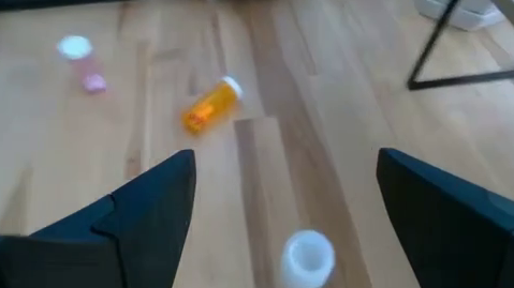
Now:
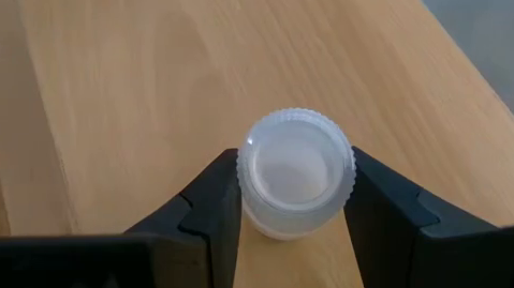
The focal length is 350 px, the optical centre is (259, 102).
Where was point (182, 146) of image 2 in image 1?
out of view
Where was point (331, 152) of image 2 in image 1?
moved
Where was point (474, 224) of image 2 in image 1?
on the gripper
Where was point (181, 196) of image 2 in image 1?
on the gripper
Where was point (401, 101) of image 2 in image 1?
out of view
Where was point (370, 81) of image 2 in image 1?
out of view
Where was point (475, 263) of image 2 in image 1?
on the gripper
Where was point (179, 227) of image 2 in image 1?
on the gripper
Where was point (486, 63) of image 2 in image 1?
out of view
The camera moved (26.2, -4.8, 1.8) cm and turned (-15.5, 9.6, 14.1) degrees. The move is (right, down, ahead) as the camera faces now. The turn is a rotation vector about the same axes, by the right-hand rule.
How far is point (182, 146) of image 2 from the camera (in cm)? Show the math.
In image 1: out of view, so can't triangulate
Depth ≈ 15.2 cm
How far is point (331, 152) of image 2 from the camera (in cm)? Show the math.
In image 1: it moved, so can't triangulate
Depth ≈ 9.1 cm
